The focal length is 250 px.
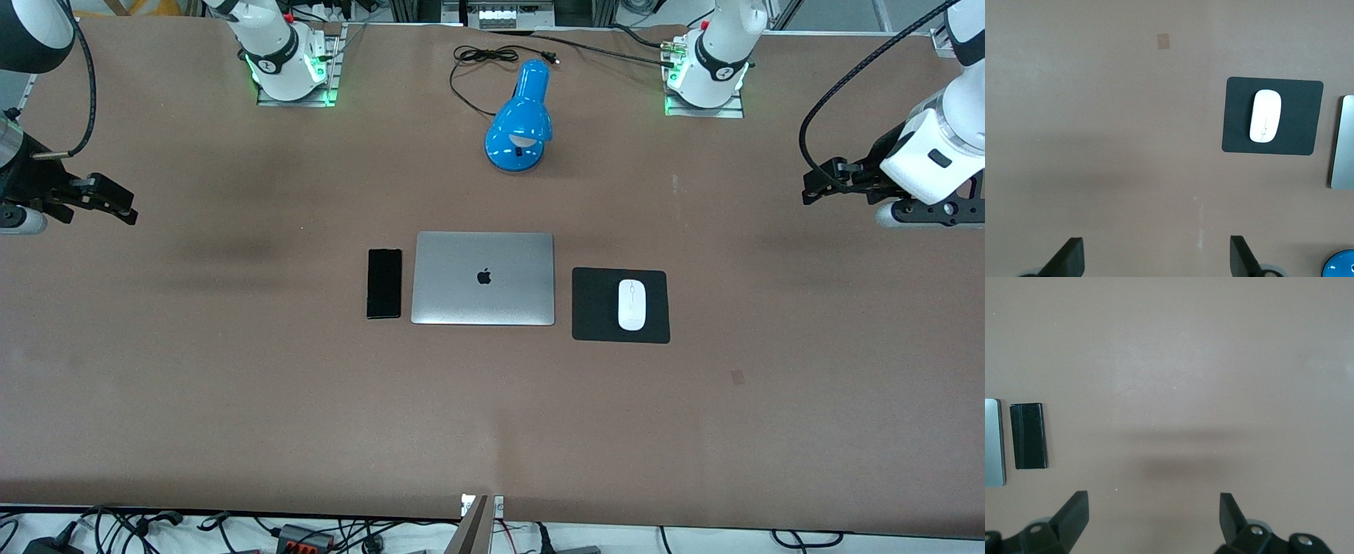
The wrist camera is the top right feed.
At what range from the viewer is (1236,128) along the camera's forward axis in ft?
1.774

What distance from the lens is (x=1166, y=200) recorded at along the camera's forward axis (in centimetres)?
57.1

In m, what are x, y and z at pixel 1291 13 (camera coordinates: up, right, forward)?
(0.251, 0.245, 0.500)

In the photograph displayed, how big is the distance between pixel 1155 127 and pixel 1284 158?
0.296m

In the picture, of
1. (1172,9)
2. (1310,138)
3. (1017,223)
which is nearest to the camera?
(1172,9)

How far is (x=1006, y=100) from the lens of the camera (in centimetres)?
53.8

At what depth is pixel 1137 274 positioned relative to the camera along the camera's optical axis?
60.6cm

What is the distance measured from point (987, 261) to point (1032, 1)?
611 mm

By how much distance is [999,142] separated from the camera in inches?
21.82

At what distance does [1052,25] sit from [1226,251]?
2.090 ft

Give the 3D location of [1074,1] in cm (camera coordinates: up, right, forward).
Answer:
(27.2, -19.0, 50.3)

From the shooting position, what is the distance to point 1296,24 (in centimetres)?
50.3

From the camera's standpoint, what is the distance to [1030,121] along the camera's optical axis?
0.545 metres

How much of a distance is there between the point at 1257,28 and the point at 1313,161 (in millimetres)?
317

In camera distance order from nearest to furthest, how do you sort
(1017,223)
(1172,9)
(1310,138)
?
(1172,9)
(1310,138)
(1017,223)

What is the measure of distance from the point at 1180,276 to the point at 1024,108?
539 millimetres

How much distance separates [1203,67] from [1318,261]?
547 millimetres

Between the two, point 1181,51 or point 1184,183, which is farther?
point 1184,183

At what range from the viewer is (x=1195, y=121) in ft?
1.770

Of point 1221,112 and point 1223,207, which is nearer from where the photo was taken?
point 1221,112

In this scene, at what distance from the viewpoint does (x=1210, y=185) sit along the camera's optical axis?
0.563 metres

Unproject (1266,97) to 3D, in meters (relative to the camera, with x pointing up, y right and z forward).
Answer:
(0.086, 0.200, 0.512)
